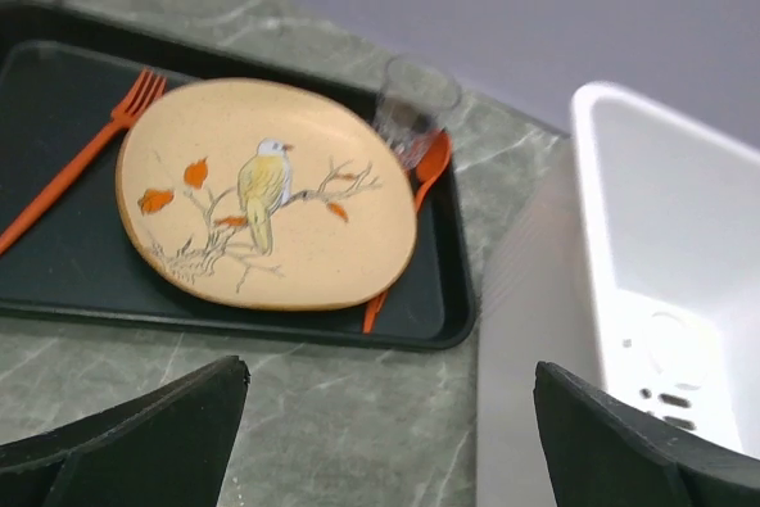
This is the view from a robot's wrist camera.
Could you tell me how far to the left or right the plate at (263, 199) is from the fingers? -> left: 10 cm
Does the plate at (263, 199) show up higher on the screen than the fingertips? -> yes
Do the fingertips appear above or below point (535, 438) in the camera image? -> above
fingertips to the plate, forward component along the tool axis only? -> 21 cm
